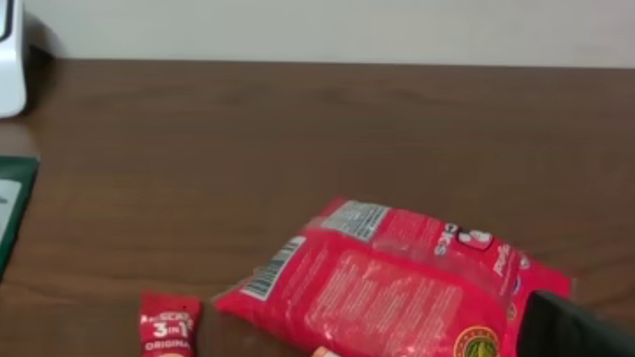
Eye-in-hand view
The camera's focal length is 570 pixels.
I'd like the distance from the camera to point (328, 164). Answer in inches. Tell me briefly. About 17.8 inches.
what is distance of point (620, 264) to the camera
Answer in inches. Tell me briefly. Somewhere near 15.4 inches.
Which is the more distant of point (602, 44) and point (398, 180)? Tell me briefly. That would be point (602, 44).
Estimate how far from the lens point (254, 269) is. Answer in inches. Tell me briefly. Somewhere near 13.7 inches.
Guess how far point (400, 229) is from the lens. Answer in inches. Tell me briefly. It's 12.3 inches away.
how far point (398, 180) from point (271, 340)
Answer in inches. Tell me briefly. Estimated: 7.2 inches.
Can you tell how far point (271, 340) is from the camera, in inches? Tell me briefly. About 12.0 inches from the camera.
